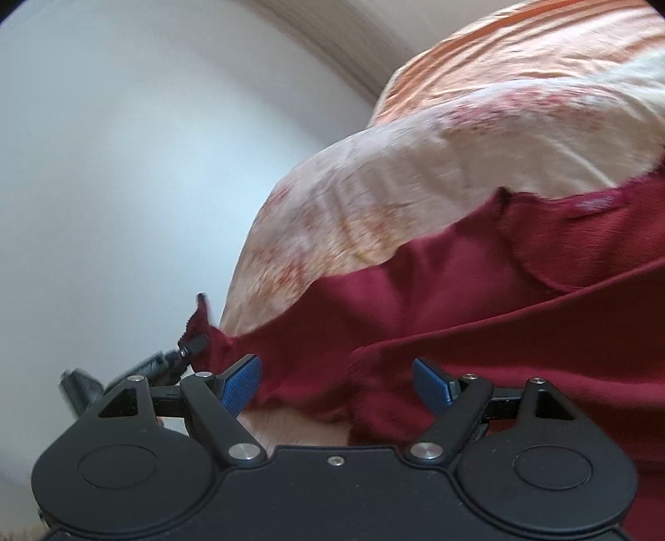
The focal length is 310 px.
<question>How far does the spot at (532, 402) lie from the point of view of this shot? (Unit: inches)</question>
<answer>2.8 in</answer>
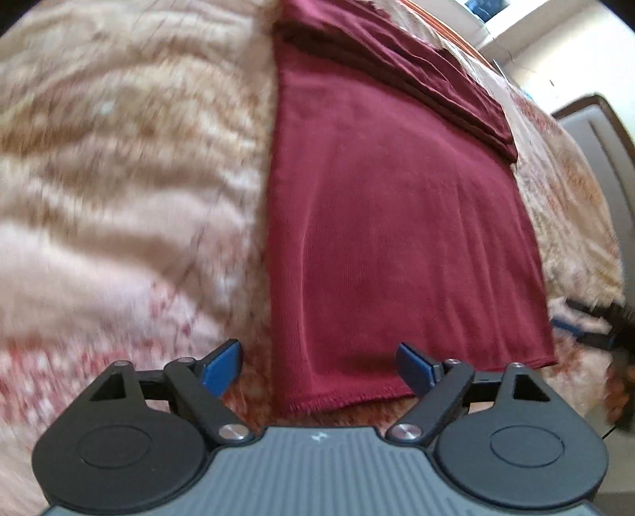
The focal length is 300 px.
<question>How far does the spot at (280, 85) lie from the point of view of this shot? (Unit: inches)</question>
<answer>8.3 in</answer>
